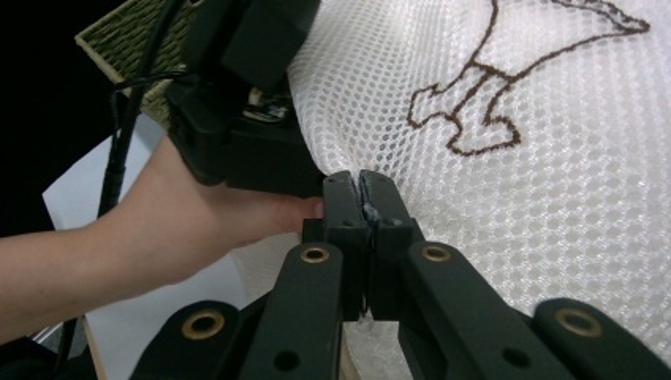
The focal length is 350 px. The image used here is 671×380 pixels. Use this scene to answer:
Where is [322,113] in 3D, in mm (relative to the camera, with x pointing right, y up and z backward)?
(-5, 30, -137)

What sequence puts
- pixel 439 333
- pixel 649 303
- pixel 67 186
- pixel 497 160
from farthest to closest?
pixel 67 186 → pixel 497 160 → pixel 649 303 → pixel 439 333

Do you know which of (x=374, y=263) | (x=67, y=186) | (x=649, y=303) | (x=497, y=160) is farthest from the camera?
(x=67, y=186)

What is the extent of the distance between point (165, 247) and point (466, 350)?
15.2 centimetres

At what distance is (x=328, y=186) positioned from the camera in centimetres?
11.3

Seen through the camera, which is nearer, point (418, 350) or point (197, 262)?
point (418, 350)

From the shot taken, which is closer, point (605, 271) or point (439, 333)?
point (439, 333)

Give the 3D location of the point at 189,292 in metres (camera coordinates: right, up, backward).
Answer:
(-0.125, -0.088, -0.293)

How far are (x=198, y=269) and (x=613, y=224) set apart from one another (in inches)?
7.18

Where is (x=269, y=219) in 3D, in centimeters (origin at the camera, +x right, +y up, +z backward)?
(-3.0, -1.4, -15.8)

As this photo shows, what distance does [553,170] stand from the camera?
5.52 inches

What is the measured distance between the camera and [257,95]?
128 millimetres

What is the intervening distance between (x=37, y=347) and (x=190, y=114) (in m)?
0.442

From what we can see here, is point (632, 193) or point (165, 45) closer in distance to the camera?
point (632, 193)

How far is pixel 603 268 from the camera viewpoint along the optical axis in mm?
122

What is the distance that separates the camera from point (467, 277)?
69 millimetres

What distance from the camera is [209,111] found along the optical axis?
124 mm

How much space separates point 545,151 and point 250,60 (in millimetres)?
117

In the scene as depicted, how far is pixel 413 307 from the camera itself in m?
0.075

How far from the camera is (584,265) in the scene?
0.412ft

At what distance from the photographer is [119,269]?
0.561 ft

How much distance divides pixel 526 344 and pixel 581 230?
0.334 ft

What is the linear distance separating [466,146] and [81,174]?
19.89 inches
